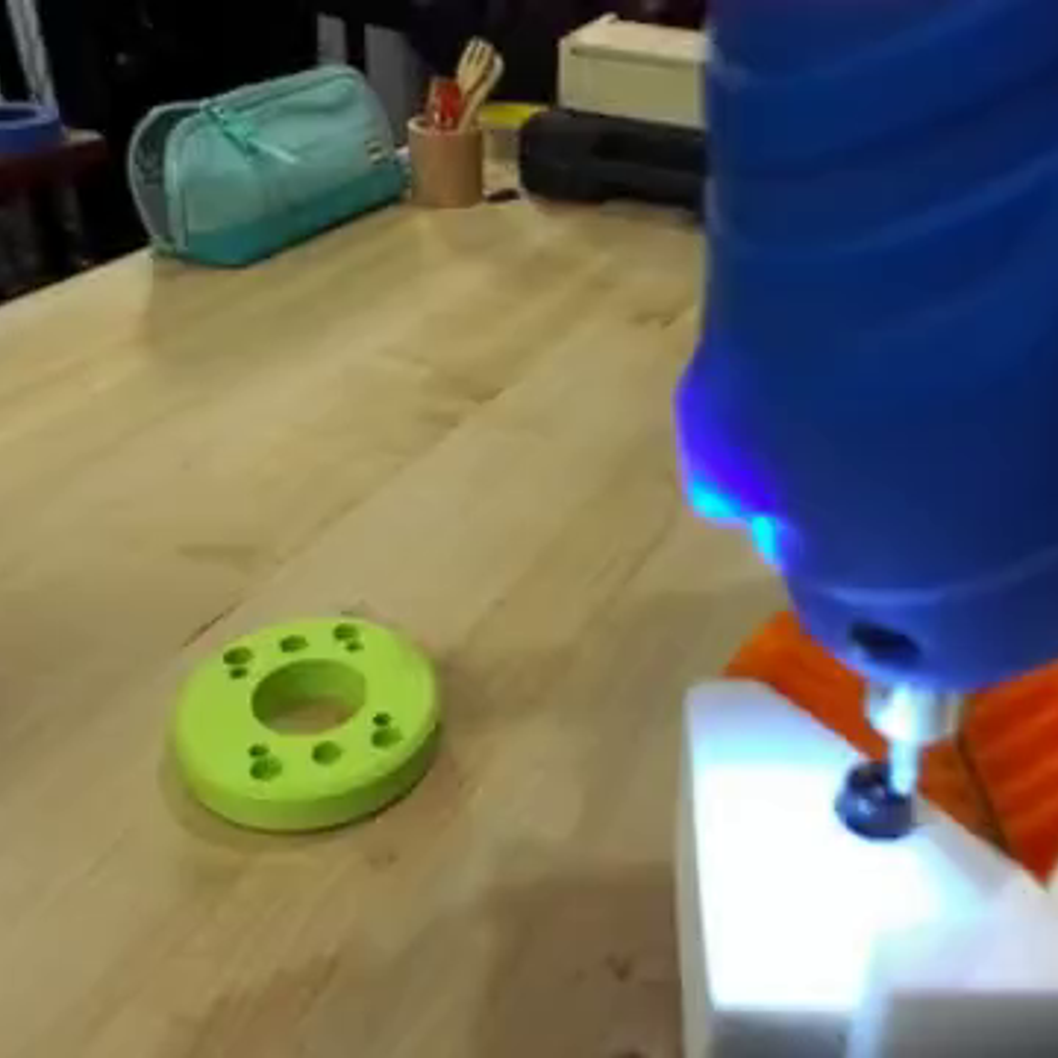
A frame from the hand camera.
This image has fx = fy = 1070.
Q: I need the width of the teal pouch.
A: 10.9cm
